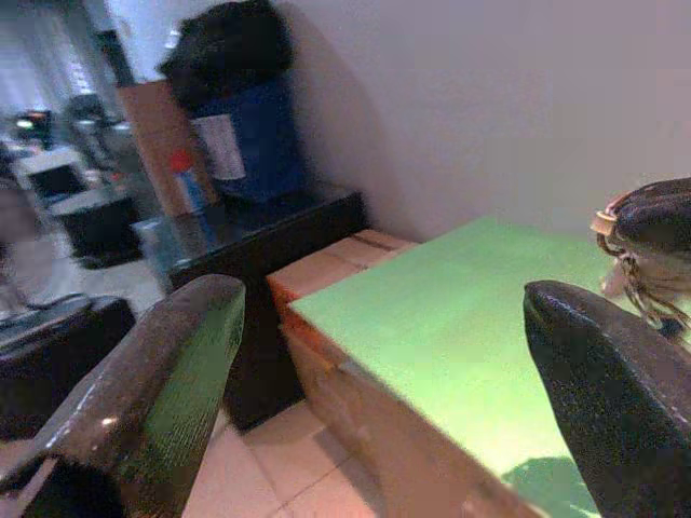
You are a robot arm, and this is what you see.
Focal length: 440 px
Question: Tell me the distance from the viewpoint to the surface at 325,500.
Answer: Somewhere near 901 mm.

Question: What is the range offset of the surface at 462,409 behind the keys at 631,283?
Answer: Something like 212 mm.

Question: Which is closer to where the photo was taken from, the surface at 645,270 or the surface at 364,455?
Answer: That would be the surface at 645,270.

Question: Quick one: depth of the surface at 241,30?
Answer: 1014 mm.

